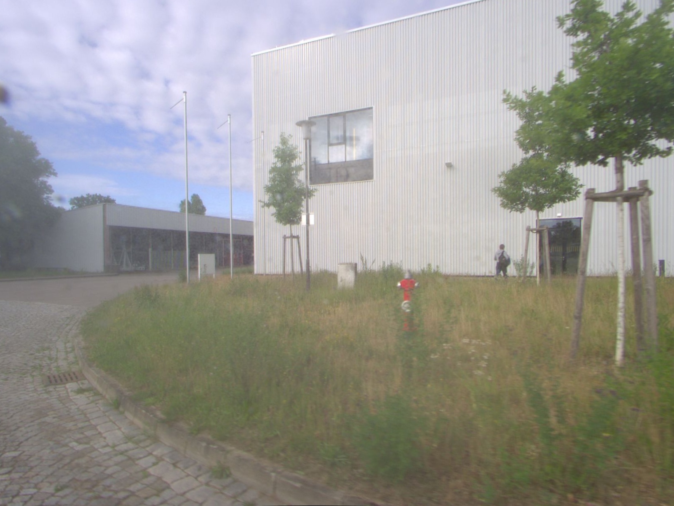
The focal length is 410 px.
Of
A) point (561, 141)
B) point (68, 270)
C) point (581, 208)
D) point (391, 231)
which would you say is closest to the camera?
point (561, 141)

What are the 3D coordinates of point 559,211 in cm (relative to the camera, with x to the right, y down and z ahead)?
(1117, -200, 2157)

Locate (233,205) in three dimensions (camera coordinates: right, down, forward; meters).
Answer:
(-5.27, -2.31, 20.70)

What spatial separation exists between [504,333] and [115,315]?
834 centimetres

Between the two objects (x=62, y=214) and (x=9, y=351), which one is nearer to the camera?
(x=9, y=351)

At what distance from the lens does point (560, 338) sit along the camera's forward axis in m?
6.40

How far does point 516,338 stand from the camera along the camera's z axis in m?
6.56

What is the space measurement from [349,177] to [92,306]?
16.7m

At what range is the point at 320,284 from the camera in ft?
47.6

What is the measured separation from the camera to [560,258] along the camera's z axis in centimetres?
2481

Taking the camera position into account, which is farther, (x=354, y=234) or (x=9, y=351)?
(x=354, y=234)

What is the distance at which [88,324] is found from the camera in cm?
847

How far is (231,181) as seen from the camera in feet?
67.2

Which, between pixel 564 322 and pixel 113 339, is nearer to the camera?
pixel 113 339

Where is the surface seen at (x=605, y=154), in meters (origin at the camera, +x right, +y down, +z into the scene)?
(3.31, -1.17, 5.34)

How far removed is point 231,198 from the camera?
20.4 metres

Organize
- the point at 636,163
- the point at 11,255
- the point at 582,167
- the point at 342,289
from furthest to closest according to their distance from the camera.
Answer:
1. the point at 11,255
2. the point at 342,289
3. the point at 636,163
4. the point at 582,167

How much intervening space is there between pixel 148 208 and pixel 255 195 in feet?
49.3

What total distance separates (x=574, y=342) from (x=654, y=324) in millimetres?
969

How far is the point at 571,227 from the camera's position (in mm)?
24615

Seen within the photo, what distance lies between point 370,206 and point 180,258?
24.5 metres

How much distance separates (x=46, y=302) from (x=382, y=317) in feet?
37.7

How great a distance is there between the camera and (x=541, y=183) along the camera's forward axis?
13180mm
